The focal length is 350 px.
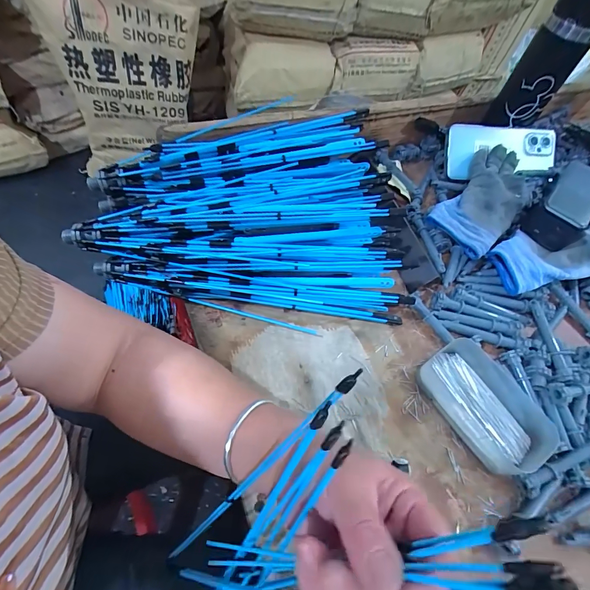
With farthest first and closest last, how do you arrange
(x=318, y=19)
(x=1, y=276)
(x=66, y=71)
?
(x=318, y=19)
(x=66, y=71)
(x=1, y=276)

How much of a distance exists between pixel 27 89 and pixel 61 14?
672 millimetres

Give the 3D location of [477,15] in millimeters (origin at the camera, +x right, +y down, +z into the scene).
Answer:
(752, -1155, 1429)

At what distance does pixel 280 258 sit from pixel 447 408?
0.718ft

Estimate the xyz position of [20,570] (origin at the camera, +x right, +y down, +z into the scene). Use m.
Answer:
(-0.148, 0.149, 0.187)

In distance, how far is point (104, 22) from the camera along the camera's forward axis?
3.693 ft

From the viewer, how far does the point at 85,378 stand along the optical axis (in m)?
0.272

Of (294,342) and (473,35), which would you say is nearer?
(294,342)

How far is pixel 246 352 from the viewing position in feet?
1.136

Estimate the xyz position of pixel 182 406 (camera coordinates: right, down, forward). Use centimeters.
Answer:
(-8.6, 8.5, 26.5)

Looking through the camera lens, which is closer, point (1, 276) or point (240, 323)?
point (1, 276)

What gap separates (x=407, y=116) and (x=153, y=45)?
1.142 meters

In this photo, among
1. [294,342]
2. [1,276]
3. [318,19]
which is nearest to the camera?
[1,276]

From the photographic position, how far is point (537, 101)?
469mm

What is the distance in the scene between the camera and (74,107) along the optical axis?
1.613 m

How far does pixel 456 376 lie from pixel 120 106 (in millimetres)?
1464

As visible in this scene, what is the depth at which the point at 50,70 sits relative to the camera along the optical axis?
1467mm

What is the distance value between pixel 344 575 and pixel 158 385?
0.603 ft

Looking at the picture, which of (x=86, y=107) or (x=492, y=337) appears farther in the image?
(x=86, y=107)

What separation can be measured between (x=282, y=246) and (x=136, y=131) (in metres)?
1.334

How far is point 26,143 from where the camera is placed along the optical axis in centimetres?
151.0

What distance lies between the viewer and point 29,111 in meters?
1.573

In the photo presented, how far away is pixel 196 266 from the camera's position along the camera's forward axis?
1.109ft
